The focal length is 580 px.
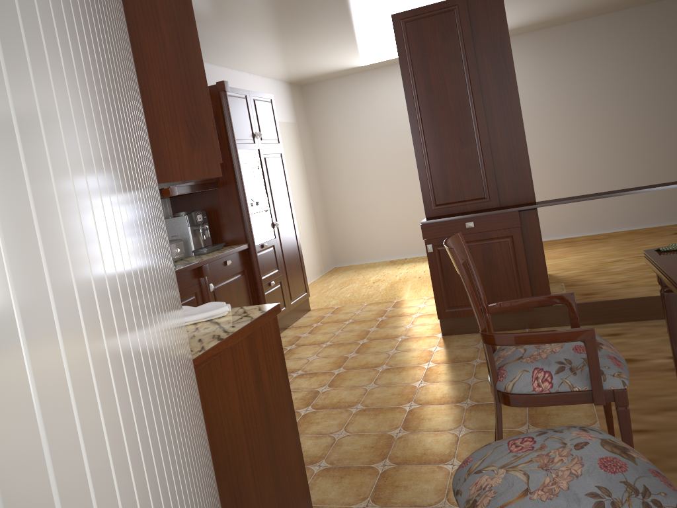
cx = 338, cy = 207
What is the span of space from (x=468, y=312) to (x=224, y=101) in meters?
2.30

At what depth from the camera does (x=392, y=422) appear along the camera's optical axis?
2770 mm

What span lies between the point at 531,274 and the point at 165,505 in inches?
139

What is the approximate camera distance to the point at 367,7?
15.0 feet

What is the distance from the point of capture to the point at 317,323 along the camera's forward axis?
16.2 ft

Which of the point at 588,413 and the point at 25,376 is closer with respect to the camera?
the point at 25,376

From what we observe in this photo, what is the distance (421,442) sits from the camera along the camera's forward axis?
2.52 meters

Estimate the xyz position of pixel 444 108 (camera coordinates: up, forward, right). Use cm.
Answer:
(66, 390, 71)

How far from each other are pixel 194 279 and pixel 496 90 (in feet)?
7.54

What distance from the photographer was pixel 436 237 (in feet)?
12.6

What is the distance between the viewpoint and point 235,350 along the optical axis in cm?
165

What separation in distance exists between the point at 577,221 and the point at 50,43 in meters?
7.17

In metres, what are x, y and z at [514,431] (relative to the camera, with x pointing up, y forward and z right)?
(-0.95, 2.47, 0.74)

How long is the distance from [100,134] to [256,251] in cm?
391

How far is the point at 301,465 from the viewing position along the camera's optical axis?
1.93 m

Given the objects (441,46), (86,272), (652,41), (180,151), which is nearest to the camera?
(86,272)

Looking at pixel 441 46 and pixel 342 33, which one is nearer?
pixel 441 46

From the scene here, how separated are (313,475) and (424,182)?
84.9 inches

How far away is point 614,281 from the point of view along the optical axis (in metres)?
4.60

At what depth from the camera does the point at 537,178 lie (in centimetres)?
697

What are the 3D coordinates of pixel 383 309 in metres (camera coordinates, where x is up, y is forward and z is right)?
(-0.88, 4.98, 0.38)

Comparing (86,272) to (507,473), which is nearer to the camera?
(86,272)

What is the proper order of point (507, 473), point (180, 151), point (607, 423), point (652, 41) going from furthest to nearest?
point (652, 41)
point (607, 423)
point (180, 151)
point (507, 473)
